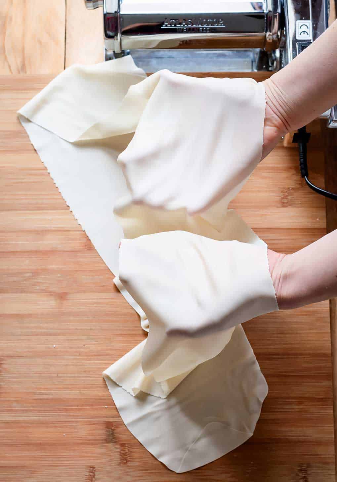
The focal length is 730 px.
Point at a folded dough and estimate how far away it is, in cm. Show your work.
Location: (91, 195)
Opposite edges: (71, 67), (216, 458)
Size in pixels = sqrt((216 - 71)^2 + (458 - 67)^2) = 417 px
True size ≈ 43.0 cm
Depth = focal length * true size / size in pixels = 730 * 43.0 / 417 = 75.3 cm
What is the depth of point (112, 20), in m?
0.785
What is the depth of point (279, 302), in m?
0.659
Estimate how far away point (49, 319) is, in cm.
76.9
